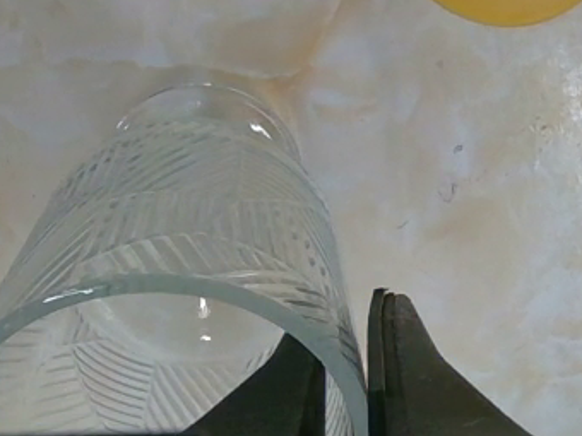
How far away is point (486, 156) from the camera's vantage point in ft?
0.739

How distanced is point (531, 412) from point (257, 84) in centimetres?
14.0

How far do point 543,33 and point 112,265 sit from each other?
15.8 cm

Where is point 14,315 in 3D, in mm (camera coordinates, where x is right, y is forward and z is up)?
(-41, 116, -15)

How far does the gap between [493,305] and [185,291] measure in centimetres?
14.8

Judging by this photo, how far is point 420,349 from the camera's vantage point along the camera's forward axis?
0.110 meters

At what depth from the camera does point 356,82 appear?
223 mm

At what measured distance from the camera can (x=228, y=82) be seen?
0.225 meters

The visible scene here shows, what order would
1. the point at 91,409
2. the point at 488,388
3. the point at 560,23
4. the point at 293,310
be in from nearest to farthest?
the point at 293,310 → the point at 91,409 → the point at 560,23 → the point at 488,388

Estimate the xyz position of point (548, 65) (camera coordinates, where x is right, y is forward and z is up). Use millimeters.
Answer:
(79, 219, 46)

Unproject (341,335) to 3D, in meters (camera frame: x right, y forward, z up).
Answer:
(0.008, 0.121, -0.019)

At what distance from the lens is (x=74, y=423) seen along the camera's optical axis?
15.6cm

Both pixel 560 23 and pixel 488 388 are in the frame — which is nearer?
pixel 560 23

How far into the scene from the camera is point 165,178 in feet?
0.457

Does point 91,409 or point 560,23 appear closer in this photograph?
point 91,409

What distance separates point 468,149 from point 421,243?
33 millimetres

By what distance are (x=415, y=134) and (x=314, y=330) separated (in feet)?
0.397

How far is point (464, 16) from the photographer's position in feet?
0.710

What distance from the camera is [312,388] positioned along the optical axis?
0.102 m

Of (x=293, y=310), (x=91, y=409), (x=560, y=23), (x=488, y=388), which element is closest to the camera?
(x=293, y=310)

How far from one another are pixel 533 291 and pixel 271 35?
11.5cm

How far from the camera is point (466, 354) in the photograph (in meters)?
0.239
